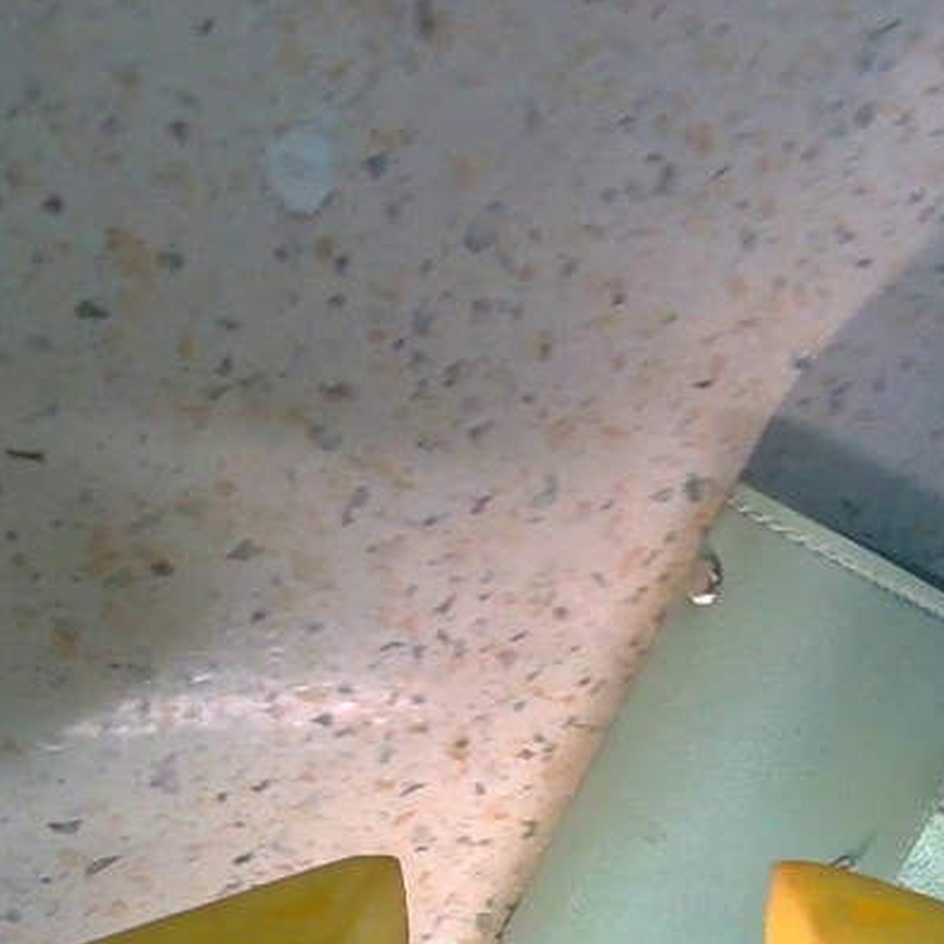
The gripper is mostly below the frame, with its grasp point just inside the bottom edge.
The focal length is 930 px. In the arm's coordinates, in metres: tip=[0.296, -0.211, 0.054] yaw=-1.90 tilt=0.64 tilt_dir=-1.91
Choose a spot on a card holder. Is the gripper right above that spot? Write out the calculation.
Card holder: pixel (763, 811)
Going straight down, the gripper lands at: (388, 701)
Gap right in the image ≈ 0.050 m
Gap up in the image ≈ -0.028 m
Image right, in the arm's axes = (cos(yaw), sin(yaw)) = (cos(-1.90), sin(-1.90)) = (-0.323, -0.946)
Image up, in the arm's axes = (-sin(yaw), cos(yaw)) = (0.946, -0.323)
Move = gap right * image right + gap up * image up = 0.050 * (-0.323, -0.946) + (-0.028) * (0.946, -0.323) = (-0.043, -0.038) m
Target = tip + move = (0.296, -0.211) + (-0.043, -0.038) = (0.253, -0.249) m
Length of the move = sqrt((-0.043)^2 + (-0.038)^2) = 0.057 m
Lined up (within 0.02 m)? 0.057 >= 0.02, so no
